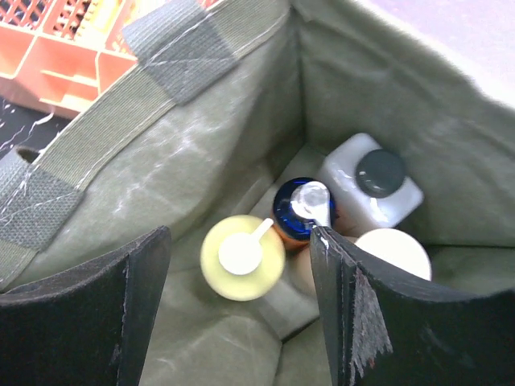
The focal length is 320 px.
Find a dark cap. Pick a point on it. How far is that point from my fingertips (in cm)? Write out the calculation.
Where the fingertips would meet: at (240, 231), depth ~ 14.9 cm
Dark cap: at (372, 185), depth ~ 23.1 cm
Forward = object depth - fingertip depth = 23.1 - 14.9 = 8.2 cm
Right of the fingertips ~ 9.2 cm
Down from the fingertips ~ -2.5 cm
Straight-line distance = sqrt(forward**2 + right**2 + down**2) = sqrt(8.2**2 + 9.2**2 + (-2.5)**2) = 12.6 cm
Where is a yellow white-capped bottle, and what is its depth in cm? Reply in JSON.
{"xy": [242, 257], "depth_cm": 22.8}
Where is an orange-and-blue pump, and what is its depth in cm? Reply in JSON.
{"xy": [305, 207], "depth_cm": 23.1}
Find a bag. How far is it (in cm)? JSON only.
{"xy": [202, 161], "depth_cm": 20.6}
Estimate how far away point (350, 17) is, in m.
0.145
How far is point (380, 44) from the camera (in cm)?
14.9
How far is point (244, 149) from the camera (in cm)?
24.2
